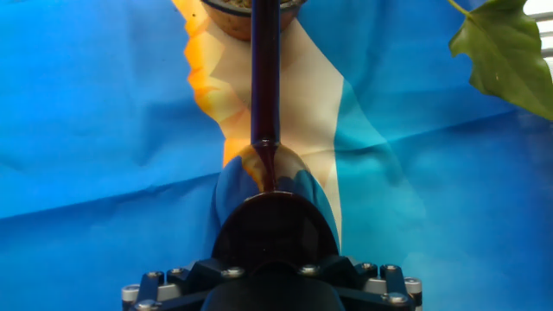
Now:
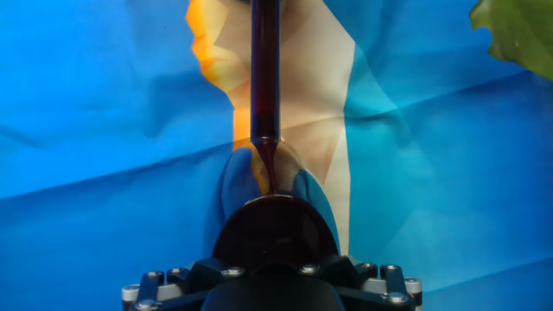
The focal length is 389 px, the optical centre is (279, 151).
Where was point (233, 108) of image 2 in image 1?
[225, 138]
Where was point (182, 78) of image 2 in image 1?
[177, 106]
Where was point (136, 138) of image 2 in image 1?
[124, 165]
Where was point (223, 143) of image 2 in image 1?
[212, 173]
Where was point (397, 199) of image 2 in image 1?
[390, 239]
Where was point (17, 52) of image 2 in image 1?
[19, 76]
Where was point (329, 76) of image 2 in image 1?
[319, 108]
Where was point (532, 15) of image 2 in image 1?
[508, 48]
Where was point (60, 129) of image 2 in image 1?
[49, 153]
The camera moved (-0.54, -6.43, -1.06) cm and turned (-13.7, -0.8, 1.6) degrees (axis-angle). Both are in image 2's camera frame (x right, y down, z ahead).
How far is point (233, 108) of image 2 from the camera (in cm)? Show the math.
Same point in image 1: (225, 138)
Lens distortion: small
Without the rotation = (225, 138) rotated by (13.7, 0.8, -1.6) degrees = (227, 44)
Disparity in y = 44 - 108 = -64 px
Pixels from centre = 44 - 151 = -107 px
Depth = (focal length * move down - pixels from centre * move ahead) / disparity = (389 * (-6.43) - (-107) * (-1.06)) / (-64) = (-2501.27 - 113.42) / (-64) = -2614.69 / (-64) = 40.9 cm
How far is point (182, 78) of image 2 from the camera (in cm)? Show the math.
Same point in image 1: (177, 106)
Lens distortion: small
Without the rotation = (177, 106) rotated by (13.7, 0.8, -1.6) degrees = (174, 11)
Disparity in y = 11 - 78 = -67 px
Pixels from centre = 11 - 151 = -140 px
Depth = (focal length * move down - pixels from centre * move ahead) / disparity = (389 * (-6.43) - (-140) * (-1.06)) / (-67) = (-2501.27 - 148.4) / (-67) = -2649.67 / (-67) = 39.5 cm
